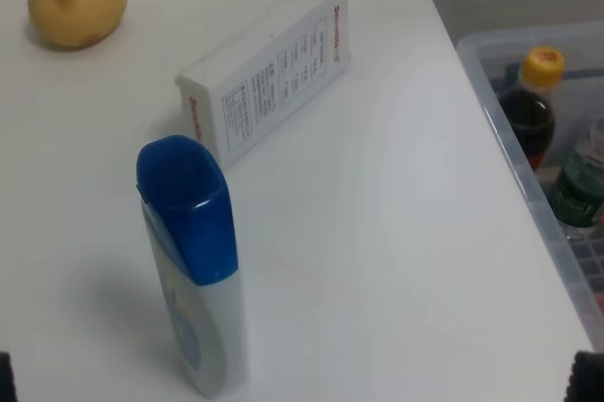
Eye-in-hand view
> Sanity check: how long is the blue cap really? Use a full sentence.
Measured end to end, the blue cap is approximately 0.064 m.
